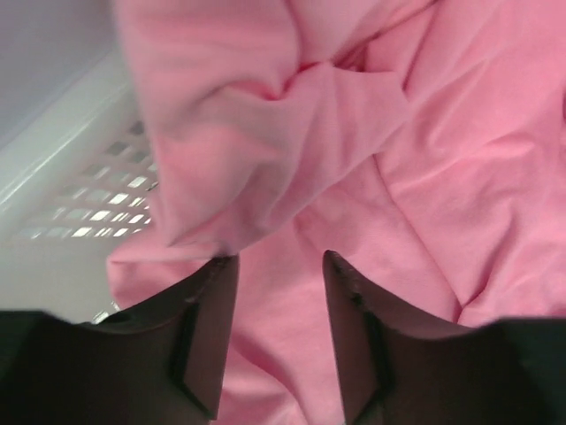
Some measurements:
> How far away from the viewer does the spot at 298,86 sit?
roughly 3.8 in
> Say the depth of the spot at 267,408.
roughly 6.5 in
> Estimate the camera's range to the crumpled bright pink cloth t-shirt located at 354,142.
roughly 4.9 in
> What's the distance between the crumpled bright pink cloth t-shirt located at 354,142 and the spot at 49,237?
roughly 4.4 in
